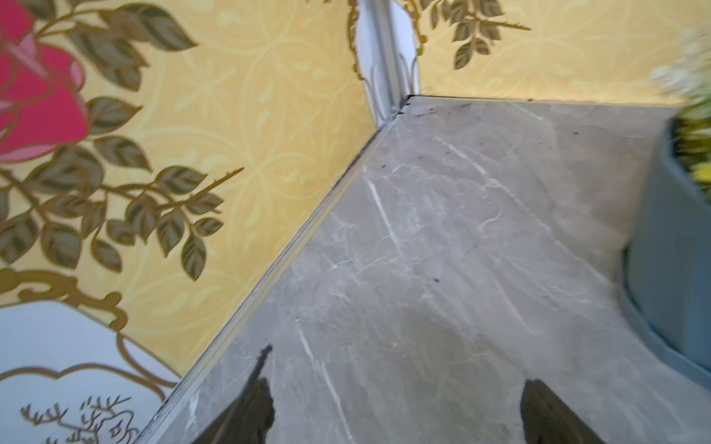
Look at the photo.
In this picture, how far from the camera is the surface at [36, 100]? Report lengths in cm.
22.8 cm

Looking at this photo, is the surface at [390, 172] farther from the camera than the surface at [414, 303]? (Y/N)
Y

Distance of the surface at [228, 319] from the lens? Report lengths in cm.
37.0 cm

Estimate how far from the lens the surface at [484, 166] is. Report lengths in cm.
35.1 cm

How far into the scene is the surface at [698, 346], counting from the camera? Report lengths in cm.
15.1 cm

Say the depth of the surface at [255, 248]. Report lengths in cm.
38.3 cm

what is distance between the surface at [390, 172] and the surface at [414, 303]
Report lengths in cm.
18.3 cm

